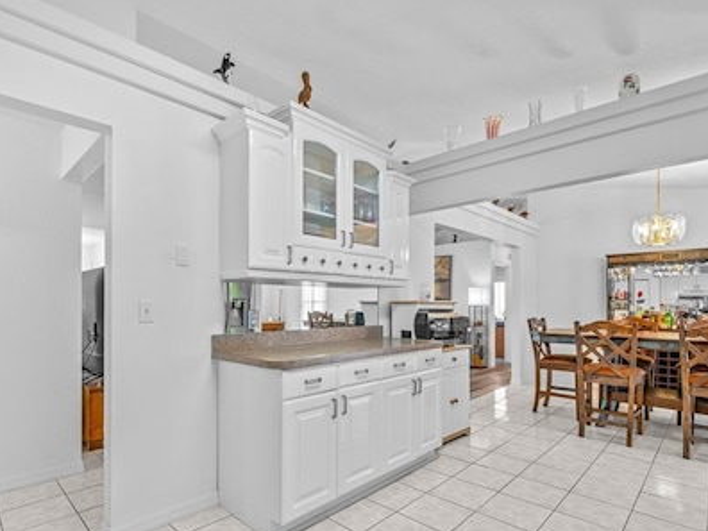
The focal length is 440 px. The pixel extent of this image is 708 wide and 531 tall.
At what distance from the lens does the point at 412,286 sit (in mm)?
4713

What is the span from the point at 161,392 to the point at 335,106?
2636mm

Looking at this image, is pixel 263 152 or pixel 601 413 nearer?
pixel 263 152

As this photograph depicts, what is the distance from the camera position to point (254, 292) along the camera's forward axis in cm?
280

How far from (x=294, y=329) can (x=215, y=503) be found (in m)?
1.19

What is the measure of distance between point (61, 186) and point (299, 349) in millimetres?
1956

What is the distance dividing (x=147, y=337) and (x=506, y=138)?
2.84 metres

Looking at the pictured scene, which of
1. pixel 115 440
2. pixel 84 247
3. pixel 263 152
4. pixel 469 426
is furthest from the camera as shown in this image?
pixel 84 247

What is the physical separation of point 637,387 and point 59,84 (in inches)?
180

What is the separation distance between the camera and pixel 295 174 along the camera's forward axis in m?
2.58

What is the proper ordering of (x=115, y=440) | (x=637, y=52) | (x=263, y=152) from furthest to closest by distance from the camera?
(x=637, y=52) > (x=263, y=152) > (x=115, y=440)

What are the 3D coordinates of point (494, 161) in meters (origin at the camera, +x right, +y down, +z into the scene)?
(1.08, -0.78, 3.58)

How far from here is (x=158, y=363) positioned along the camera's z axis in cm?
222

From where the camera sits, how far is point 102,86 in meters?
2.14

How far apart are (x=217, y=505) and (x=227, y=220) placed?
1626mm

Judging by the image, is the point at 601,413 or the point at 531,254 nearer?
the point at 601,413

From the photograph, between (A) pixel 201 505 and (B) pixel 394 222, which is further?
(B) pixel 394 222

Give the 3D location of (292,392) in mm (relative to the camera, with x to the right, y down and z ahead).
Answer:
(-302, 620, 2078)

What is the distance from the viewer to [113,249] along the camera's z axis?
2115 mm

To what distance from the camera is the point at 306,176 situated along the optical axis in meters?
2.67

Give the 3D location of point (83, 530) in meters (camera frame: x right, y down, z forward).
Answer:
(-1.38, 1.35, 2.08)

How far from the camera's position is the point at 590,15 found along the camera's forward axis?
8.76 ft

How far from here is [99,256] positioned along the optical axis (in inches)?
252
